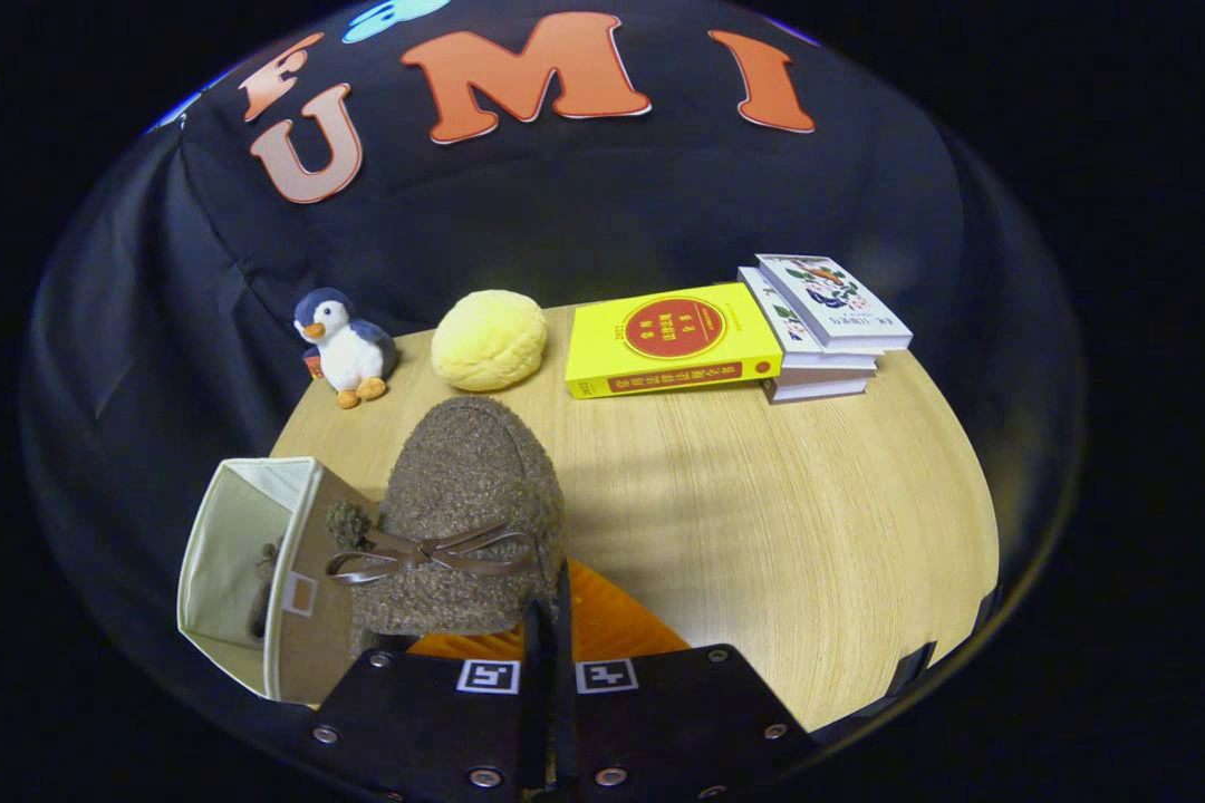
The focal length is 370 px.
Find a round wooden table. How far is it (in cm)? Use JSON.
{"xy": [774, 513], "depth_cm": 30.7}
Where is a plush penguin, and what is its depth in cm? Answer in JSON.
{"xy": [345, 348], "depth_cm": 51.9}
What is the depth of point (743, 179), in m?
0.413
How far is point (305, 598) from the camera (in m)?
0.194
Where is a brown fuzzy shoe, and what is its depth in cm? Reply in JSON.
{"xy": [462, 513], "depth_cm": 12.5}
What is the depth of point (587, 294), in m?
0.668
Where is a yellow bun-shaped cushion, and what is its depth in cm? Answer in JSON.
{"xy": [489, 339], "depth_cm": 44.6}
